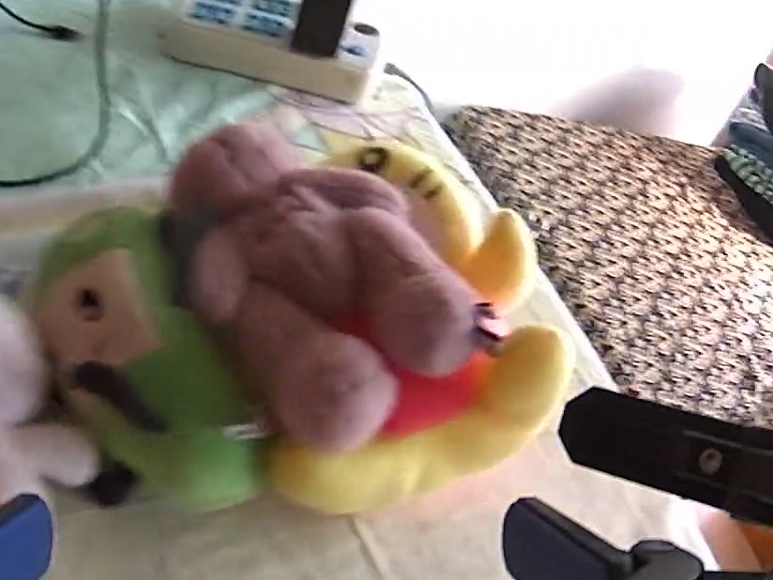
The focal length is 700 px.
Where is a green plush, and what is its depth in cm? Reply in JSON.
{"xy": [146, 379], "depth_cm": 24.7}
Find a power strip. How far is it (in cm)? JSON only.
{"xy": [229, 27], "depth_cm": 47.9}
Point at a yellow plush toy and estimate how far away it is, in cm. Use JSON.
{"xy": [463, 421], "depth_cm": 26.7}
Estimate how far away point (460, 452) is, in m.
0.270
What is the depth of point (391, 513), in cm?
30.0
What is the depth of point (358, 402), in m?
0.228
